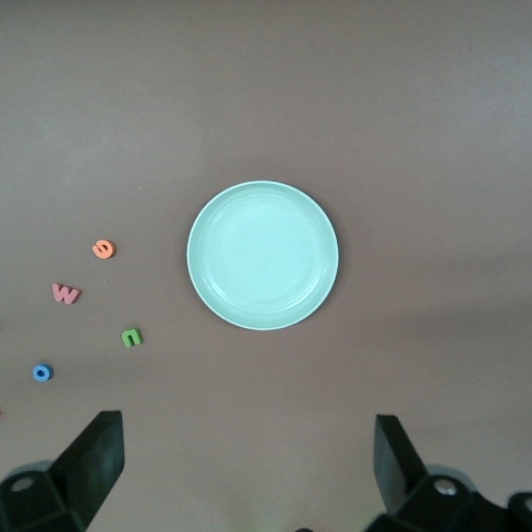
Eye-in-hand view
What's the forward offset of the plate at (262, 244) from the fingertips along the tool axis?
a) 421 mm
b) 841 mm
c) 211 mm
d) 106 mm

a

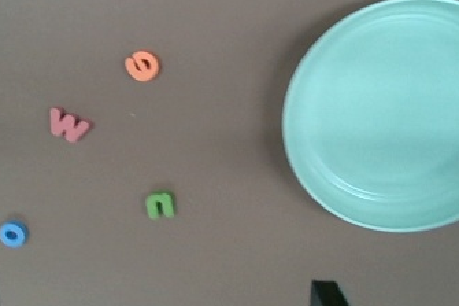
What's the forward offset of the plate at (411, 117) from the fingertips along the tool axis?
a) 277 mm
b) 154 mm

a

